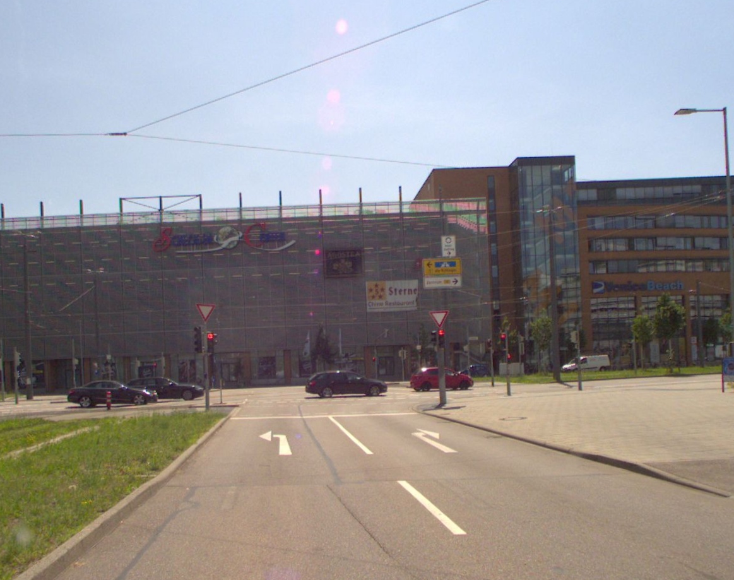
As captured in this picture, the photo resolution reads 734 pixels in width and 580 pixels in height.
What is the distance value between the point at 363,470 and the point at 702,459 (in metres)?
5.14

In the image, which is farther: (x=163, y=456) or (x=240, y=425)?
(x=240, y=425)

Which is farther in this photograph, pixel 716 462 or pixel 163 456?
pixel 163 456

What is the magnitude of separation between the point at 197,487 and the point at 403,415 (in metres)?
13.9

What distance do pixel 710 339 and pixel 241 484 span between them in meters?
89.6

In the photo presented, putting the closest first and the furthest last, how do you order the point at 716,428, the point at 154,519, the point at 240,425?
the point at 154,519 → the point at 716,428 → the point at 240,425

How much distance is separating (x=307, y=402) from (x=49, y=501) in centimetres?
2414

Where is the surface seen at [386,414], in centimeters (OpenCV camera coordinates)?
(56, 453, 2223)

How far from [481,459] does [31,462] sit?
304 inches

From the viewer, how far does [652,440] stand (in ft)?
38.6

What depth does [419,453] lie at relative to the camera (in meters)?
11.5

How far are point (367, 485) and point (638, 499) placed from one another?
3.28 meters

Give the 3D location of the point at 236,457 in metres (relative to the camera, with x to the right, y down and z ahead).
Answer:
(-2.49, 3.09, 10.97)

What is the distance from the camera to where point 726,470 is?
8870 mm

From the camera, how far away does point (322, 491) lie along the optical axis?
302 inches

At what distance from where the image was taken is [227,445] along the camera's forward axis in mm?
12929

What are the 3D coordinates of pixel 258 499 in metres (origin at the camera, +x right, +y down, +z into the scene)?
(-1.38, 2.54, 7.18)

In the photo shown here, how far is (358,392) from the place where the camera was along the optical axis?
33662 millimetres

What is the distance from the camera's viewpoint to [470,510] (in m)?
6.57

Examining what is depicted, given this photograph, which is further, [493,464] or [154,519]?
[493,464]

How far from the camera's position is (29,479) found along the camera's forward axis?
8.05m

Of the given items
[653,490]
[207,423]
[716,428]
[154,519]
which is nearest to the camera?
[154,519]

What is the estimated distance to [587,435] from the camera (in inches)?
517
